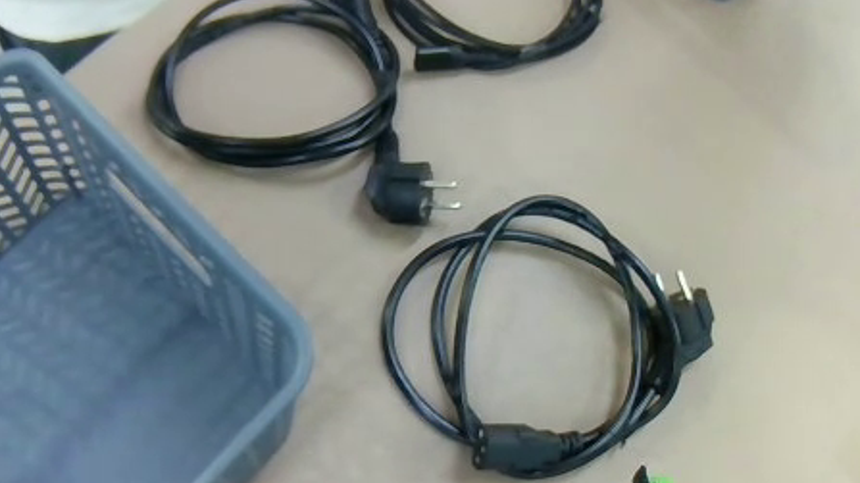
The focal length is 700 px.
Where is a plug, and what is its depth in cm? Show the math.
Position in the image: (401, 187)
Edge pixels: (383, 216), (426, 164)
Size in the image = √((426 − 383)² + (216 − 164)²) = 67 px
Real size ≈ 4.0 cm
Depth = focal length × real size ÷ size in the image = 700 × 4.0 ÷ 67 = 41.8 cm
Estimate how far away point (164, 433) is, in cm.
34.8
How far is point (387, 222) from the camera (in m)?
0.407
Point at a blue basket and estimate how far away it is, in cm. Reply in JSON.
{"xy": [41, 408], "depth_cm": 33.7}
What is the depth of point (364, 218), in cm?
40.6
